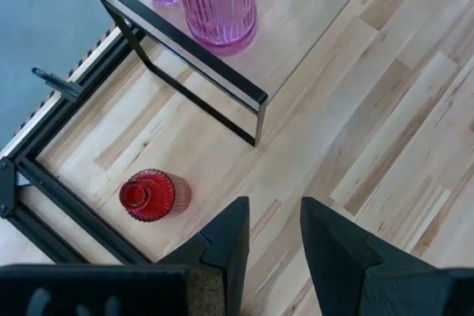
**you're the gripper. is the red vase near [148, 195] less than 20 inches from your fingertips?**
Yes

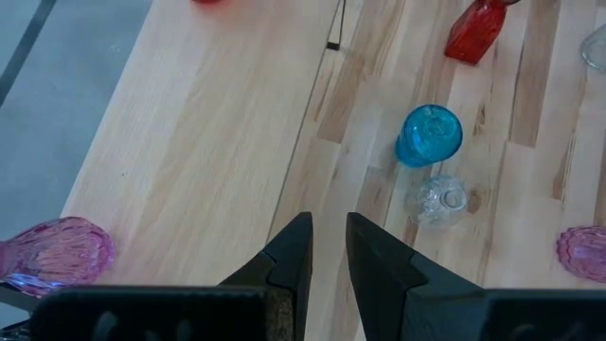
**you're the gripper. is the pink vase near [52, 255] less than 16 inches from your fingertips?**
Yes

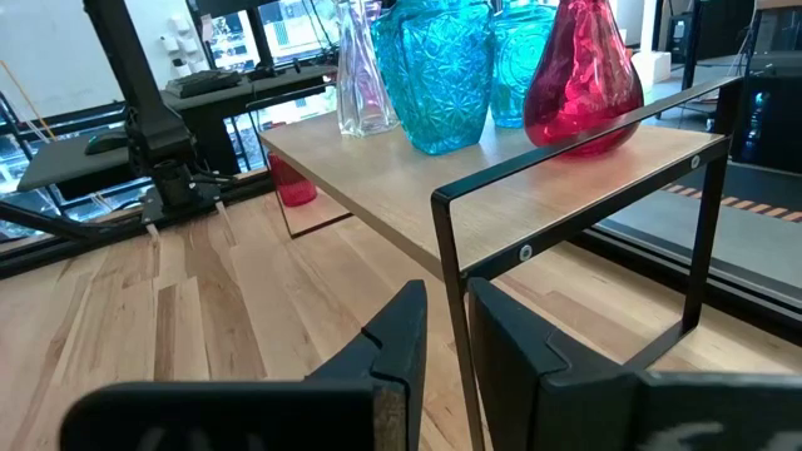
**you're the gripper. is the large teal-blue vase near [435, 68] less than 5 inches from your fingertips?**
No

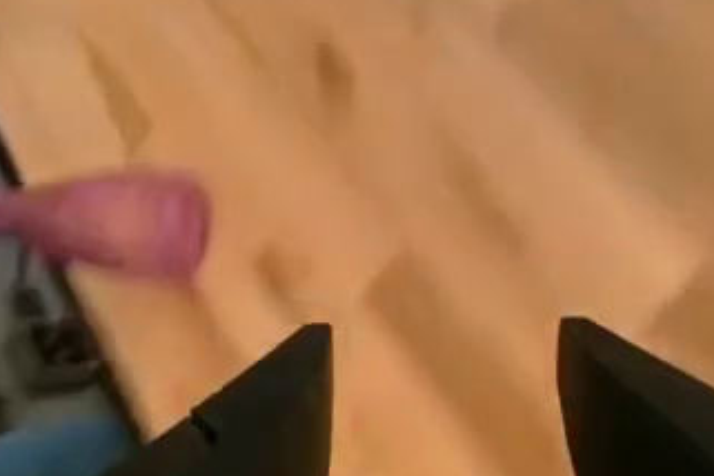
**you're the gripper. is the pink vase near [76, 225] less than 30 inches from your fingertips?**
Yes

